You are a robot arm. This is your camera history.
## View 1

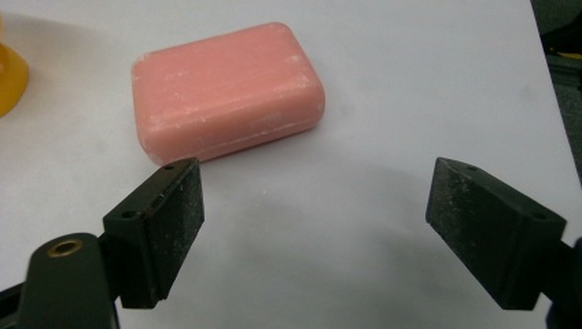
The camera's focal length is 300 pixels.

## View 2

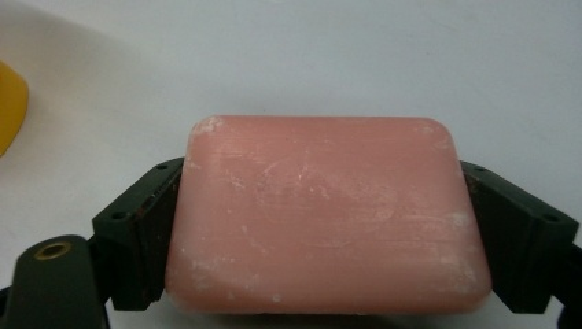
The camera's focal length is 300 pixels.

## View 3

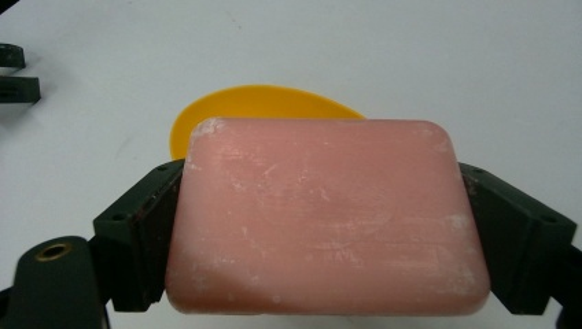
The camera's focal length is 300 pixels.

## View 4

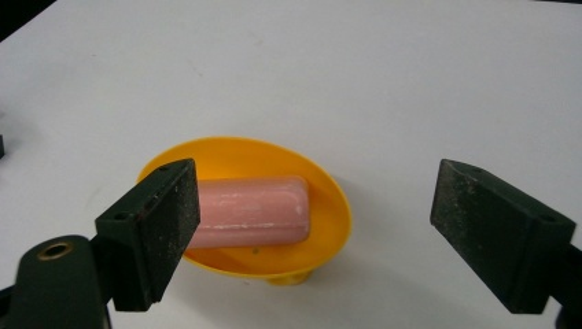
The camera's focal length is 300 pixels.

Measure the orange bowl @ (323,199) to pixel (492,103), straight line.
About 17.1 cm.
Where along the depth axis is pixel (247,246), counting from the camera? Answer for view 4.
About 14.1 cm.
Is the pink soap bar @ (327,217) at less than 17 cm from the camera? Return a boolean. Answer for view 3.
True
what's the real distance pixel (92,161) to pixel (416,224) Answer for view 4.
About 27.5 cm.
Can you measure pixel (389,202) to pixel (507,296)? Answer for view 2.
About 3.5 cm.
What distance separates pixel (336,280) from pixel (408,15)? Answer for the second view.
About 13.7 cm.
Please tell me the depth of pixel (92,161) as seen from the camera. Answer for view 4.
About 26.8 cm.
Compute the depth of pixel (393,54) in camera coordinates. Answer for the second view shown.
About 13.5 cm.
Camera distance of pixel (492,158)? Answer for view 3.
About 18.2 cm.
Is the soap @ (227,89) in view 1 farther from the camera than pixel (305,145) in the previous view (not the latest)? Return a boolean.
True
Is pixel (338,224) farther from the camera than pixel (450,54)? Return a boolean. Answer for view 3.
False
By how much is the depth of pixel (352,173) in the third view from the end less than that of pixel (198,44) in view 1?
6.0 cm.
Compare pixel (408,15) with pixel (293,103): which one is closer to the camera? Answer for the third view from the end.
Pixel (293,103).
